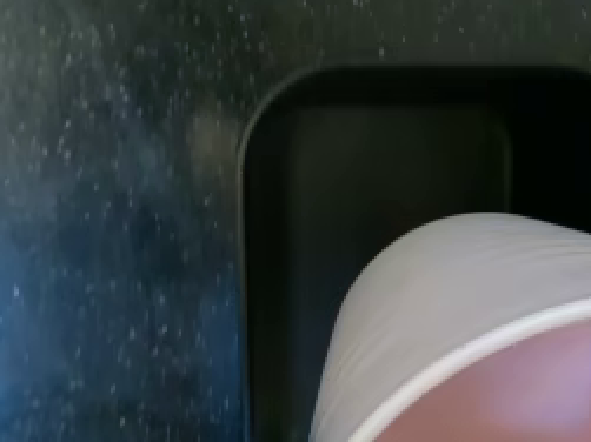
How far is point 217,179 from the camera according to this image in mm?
197

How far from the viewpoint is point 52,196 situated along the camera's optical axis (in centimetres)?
18.6

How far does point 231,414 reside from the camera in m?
0.206

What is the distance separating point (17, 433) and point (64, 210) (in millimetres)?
58

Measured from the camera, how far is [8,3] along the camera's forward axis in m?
0.178

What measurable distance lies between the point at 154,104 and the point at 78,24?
0.026 metres

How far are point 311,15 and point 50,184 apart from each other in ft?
0.261

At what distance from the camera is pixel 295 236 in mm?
204

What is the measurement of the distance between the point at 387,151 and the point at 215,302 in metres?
0.062

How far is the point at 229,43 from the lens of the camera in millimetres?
195

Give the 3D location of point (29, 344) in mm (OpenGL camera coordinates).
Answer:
(-67, -31, -188)

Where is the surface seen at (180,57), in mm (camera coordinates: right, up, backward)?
(-29, 41, -192)

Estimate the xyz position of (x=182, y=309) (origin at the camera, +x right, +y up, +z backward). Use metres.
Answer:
(-0.030, -0.023, -0.199)

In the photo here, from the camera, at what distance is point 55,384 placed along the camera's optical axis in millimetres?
191

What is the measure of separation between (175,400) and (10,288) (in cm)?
5.2

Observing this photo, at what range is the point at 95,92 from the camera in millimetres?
187

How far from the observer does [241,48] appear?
196mm

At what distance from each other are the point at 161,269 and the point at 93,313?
0.021m
